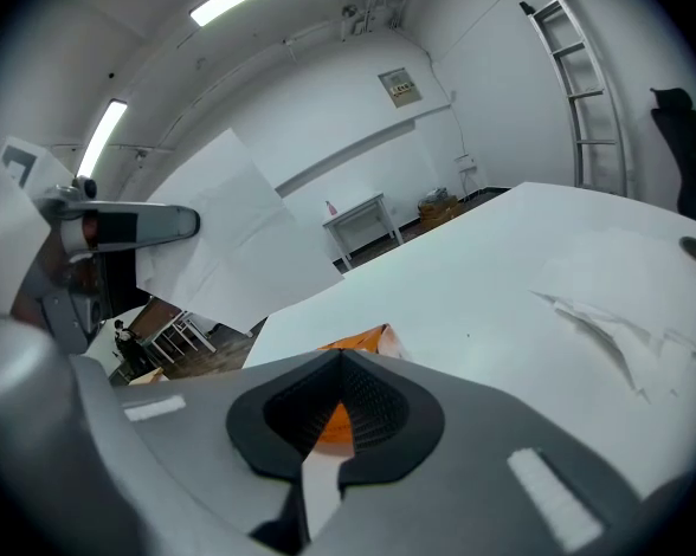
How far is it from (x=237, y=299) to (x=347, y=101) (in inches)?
101.25

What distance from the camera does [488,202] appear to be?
350 mm

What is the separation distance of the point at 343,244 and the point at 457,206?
5.302 ft

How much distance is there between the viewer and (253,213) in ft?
0.433

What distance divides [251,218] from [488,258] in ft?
0.986

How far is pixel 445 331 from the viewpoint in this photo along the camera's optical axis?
176 mm

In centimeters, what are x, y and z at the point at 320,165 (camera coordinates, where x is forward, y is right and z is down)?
(198.9, -35.4, -142.6)

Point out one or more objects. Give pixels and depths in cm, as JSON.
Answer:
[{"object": "tissue", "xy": [221, 224], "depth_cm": 12.9}]

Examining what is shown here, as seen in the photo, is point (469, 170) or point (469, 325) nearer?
point (469, 325)

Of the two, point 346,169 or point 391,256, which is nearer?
point 391,256

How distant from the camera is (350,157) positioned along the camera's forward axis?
1.966 m

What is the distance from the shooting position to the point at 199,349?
8.620 feet

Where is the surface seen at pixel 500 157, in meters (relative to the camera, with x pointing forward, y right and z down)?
(1.474, 1.846, -1.414)

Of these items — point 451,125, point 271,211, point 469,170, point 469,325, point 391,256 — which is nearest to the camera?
point 271,211

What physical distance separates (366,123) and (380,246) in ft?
5.281

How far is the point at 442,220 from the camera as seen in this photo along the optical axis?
1930 millimetres

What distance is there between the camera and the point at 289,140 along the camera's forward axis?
1.762 metres

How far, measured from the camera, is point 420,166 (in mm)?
2007
